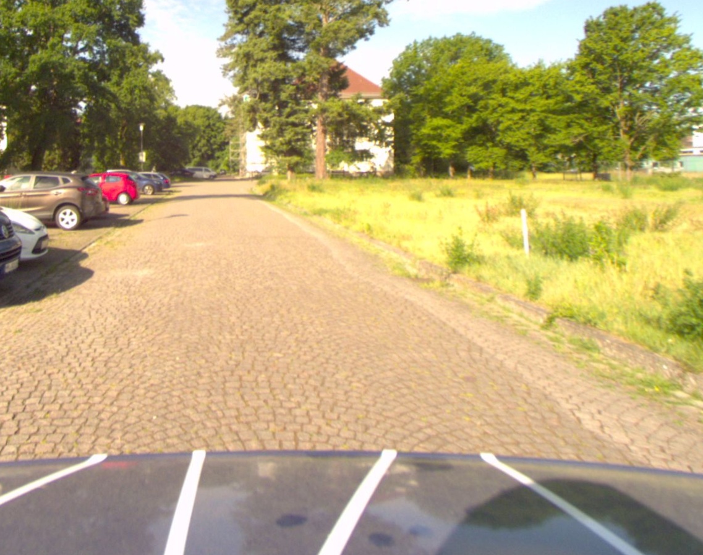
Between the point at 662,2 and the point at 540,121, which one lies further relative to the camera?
the point at 540,121

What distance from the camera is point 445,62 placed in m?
65.8

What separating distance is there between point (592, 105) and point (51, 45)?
43.0 m

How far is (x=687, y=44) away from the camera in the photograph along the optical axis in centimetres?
3927

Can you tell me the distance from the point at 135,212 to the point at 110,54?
119ft

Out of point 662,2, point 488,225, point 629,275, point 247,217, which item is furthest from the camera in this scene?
point 662,2

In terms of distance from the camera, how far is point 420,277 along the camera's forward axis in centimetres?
982

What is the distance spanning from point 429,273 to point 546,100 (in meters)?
38.5

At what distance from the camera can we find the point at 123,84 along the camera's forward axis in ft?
163

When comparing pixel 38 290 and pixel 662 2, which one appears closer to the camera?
pixel 38 290

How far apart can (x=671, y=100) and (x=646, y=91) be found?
4.20 m

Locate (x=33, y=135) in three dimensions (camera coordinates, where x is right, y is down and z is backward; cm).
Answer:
(-2949, -1268, -4614)

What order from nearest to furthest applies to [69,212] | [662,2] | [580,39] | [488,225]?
[69,212] < [488,225] < [662,2] < [580,39]

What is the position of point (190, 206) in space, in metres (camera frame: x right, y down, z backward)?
(-6.80, -2.84, -23.07)

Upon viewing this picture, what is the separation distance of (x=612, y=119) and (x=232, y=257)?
40658mm

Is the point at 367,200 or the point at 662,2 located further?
the point at 662,2

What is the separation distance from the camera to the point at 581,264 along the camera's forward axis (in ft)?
28.2

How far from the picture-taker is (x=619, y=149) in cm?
3904

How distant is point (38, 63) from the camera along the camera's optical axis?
149 ft

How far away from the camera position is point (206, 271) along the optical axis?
9088 millimetres

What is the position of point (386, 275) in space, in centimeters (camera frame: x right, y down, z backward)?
(47, -5, -976)

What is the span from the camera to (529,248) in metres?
9.12

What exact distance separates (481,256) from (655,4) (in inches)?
1444
